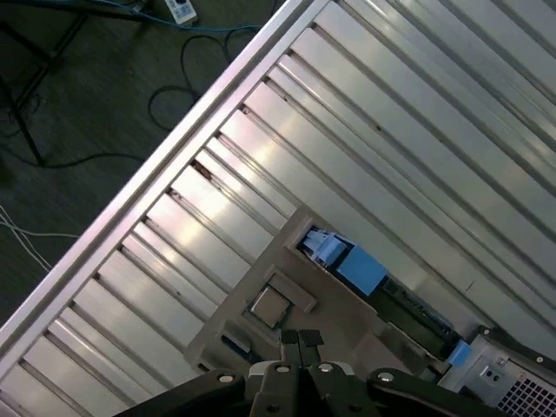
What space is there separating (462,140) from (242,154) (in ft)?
0.80

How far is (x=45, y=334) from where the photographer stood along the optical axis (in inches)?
14.44

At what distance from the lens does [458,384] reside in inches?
14.18

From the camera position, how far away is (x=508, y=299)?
14.98 inches

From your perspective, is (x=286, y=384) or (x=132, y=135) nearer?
(x=286, y=384)

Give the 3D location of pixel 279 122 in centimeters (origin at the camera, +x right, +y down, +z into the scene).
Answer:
(0.4, -9.7, 37.5)

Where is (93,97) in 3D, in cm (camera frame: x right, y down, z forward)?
(-63.1, -39.7, 118.1)

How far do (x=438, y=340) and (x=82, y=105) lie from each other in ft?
4.31

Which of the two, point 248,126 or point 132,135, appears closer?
point 248,126

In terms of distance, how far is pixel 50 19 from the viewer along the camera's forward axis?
1.16m

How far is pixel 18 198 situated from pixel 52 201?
11.7cm

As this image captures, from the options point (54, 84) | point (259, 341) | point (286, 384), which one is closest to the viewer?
point (286, 384)

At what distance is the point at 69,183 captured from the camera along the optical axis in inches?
46.48

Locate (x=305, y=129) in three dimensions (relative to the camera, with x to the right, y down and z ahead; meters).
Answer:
(0.032, -0.091, 0.376)

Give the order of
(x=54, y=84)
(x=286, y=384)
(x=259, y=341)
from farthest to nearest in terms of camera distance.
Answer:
1. (x=54, y=84)
2. (x=259, y=341)
3. (x=286, y=384)

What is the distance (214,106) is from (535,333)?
437 mm

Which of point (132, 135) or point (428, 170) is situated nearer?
point (428, 170)

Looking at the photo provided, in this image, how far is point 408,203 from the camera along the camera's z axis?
38.0cm

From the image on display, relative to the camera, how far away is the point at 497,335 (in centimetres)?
34.9

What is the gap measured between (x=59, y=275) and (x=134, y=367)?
0.13 m

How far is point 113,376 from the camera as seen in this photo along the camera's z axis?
1.202ft

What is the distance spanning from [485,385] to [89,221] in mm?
1208

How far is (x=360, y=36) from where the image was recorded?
379mm
